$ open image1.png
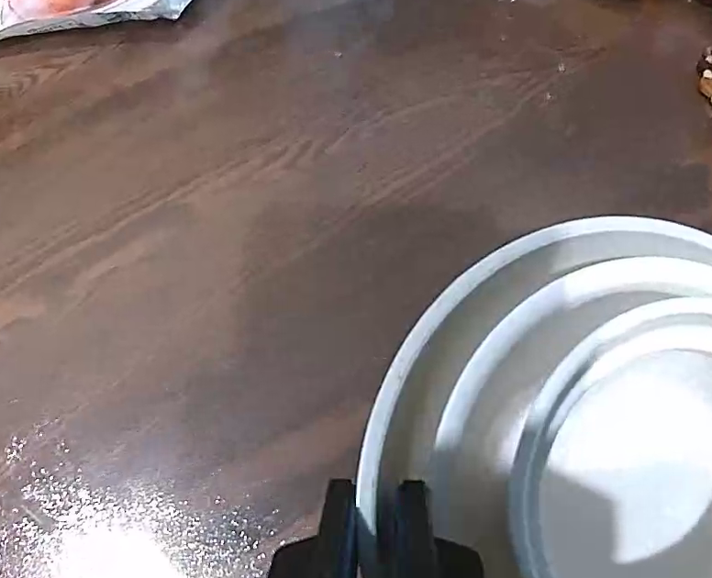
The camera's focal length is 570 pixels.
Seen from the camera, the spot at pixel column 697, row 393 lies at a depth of 12 cm.
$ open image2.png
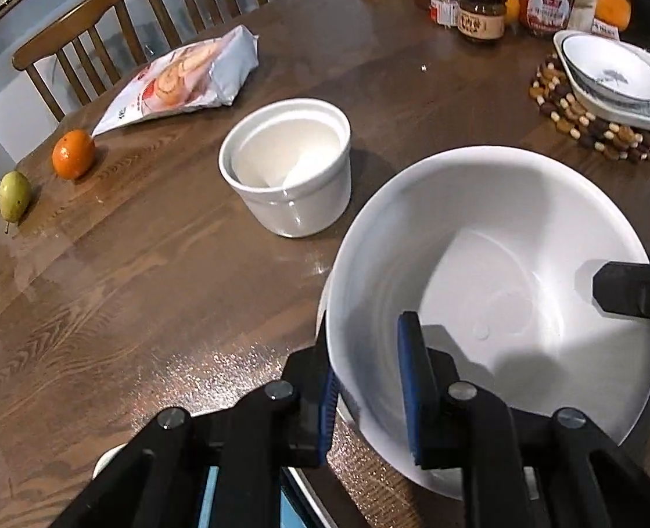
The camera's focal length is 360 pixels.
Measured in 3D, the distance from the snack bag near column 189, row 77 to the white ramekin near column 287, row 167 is 17 cm.
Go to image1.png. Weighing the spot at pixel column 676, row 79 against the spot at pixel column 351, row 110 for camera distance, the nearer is the spot at pixel column 351, row 110.
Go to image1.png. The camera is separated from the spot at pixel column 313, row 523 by 16 cm.
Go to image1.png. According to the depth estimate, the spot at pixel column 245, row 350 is 19 cm from the camera.
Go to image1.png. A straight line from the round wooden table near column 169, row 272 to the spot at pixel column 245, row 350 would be 5 cm long.
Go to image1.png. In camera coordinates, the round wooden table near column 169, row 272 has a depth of 20 cm.
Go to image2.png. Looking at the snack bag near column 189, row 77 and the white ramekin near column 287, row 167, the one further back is the snack bag.
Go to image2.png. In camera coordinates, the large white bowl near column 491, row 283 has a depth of 13 cm.
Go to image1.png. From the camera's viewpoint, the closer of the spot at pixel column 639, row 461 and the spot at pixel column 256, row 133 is the spot at pixel column 639, row 461.
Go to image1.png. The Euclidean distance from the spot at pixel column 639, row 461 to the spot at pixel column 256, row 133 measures 20 cm.
